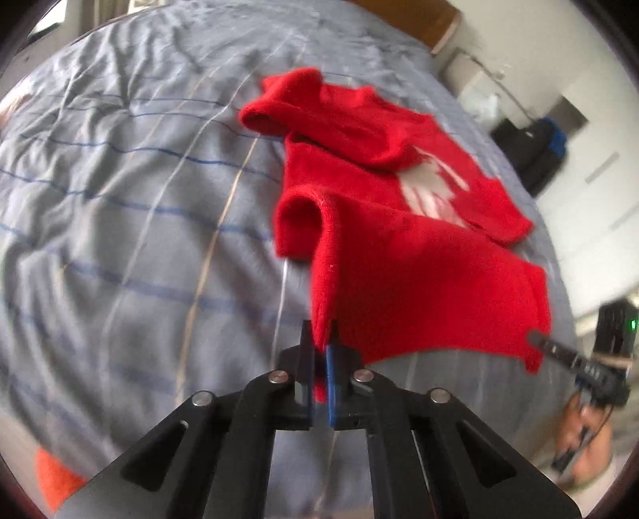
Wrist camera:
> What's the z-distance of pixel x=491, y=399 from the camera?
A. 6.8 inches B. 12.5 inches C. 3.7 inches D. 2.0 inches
A
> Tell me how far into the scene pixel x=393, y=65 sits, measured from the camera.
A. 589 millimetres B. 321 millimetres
A
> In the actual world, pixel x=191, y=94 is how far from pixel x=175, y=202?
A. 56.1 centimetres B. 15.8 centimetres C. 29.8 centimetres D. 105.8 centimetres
B
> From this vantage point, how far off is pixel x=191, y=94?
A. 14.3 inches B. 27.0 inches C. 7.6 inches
C
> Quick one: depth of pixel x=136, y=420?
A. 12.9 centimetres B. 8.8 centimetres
B
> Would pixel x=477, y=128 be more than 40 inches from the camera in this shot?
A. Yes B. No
B
